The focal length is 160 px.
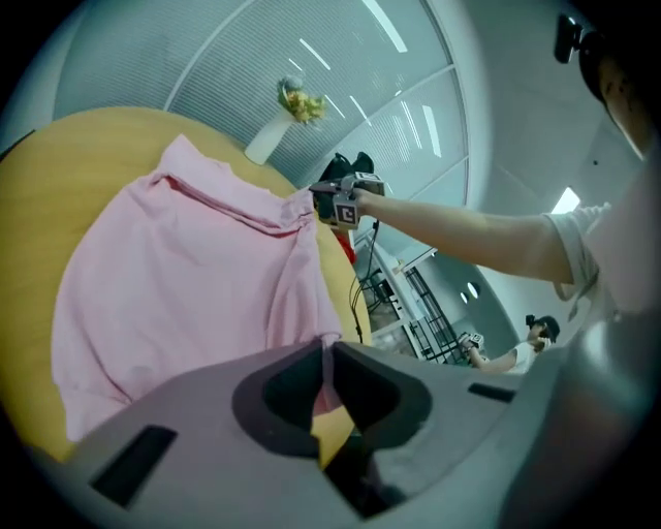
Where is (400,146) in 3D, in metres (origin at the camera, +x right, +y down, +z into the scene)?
(0.649, -1.057, 1.119)

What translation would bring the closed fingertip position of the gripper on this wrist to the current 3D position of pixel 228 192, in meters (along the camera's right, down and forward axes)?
(-0.221, -0.209, 0.177)

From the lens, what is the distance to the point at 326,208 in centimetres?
37.6

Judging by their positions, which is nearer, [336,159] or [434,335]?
[336,159]

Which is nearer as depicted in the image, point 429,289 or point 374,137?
point 374,137

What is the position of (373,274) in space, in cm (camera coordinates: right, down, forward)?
(66.4, 14.3, 219.8)

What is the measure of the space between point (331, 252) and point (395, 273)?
116.4 cm

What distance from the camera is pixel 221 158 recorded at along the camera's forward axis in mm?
363

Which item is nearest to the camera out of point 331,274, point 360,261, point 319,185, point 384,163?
point 319,185

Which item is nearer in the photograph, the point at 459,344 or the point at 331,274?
the point at 331,274

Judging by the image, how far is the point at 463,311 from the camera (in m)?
3.006

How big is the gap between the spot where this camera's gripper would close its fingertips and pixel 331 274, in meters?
0.368

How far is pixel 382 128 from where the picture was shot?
0.964 metres

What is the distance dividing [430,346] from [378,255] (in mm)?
3158

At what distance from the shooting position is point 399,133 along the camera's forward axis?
1016 millimetres

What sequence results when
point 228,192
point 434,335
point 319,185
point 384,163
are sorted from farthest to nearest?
point 434,335
point 384,163
point 319,185
point 228,192

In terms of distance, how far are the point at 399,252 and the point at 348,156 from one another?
6.954 ft

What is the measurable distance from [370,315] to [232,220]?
2.362 metres

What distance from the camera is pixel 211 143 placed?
362mm

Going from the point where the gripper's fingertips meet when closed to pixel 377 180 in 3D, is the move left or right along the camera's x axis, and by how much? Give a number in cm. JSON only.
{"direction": "right", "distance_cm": 11.3}

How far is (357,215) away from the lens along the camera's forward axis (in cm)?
33.5

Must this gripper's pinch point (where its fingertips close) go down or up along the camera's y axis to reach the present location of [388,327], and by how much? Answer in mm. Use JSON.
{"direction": "down", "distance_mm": 510}

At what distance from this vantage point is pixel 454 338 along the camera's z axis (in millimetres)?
2807

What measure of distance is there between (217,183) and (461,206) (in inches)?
130.42

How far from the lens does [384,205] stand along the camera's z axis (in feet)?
1.018

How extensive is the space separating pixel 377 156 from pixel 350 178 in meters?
1.166

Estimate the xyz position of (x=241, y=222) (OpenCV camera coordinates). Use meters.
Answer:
(-0.177, -0.086, 0.291)
